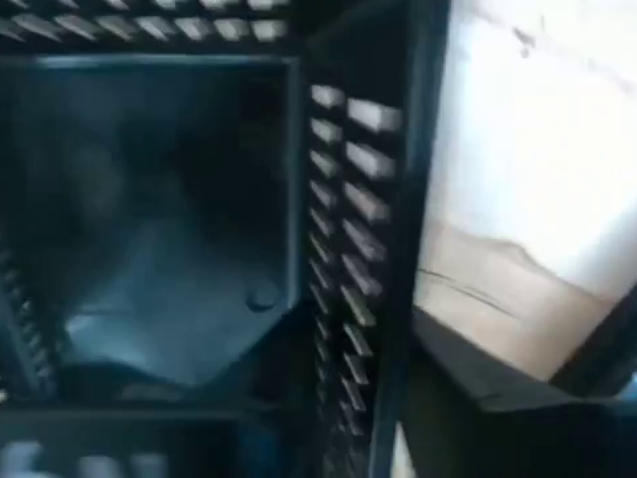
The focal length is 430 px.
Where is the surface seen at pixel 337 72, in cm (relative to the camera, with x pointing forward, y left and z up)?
(8.2, -0.4, 3.2)

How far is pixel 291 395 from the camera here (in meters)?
0.060

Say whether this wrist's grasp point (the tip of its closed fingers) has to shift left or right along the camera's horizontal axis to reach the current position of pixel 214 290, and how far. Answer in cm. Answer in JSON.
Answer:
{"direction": "left", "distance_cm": 3.9}

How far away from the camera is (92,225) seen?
0.114 meters

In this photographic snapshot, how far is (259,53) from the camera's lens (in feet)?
0.331

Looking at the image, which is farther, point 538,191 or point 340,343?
point 538,191

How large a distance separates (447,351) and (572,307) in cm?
9.7

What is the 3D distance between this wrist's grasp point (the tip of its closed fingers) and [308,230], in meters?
0.024

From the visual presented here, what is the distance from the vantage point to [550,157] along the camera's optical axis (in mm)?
119

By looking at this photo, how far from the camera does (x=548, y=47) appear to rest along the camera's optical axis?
0.347 feet

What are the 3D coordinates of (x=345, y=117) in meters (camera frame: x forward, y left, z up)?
(0.080, -0.005, 0.023)

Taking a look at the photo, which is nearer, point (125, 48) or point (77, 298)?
point (125, 48)

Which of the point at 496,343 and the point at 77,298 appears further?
the point at 496,343

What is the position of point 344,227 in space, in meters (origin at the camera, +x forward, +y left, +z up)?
(0.086, -0.005, 0.002)

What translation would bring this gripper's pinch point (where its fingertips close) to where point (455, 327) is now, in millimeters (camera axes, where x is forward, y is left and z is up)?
(35, -38, -10)

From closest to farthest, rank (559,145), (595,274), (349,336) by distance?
(349,336) → (559,145) → (595,274)

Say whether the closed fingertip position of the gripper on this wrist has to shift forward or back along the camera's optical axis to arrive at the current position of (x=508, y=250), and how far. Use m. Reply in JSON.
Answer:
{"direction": "forward", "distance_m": 0.022}

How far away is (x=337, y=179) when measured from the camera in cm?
8.7

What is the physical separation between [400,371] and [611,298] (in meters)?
0.109

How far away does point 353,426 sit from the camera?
90 mm

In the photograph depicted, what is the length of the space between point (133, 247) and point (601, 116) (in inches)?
5.24

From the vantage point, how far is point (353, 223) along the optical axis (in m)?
0.080

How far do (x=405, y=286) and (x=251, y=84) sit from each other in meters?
0.064

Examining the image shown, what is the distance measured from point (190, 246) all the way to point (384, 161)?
72 mm

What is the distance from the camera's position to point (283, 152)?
0.110 metres

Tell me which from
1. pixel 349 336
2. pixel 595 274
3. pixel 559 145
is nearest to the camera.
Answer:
pixel 349 336
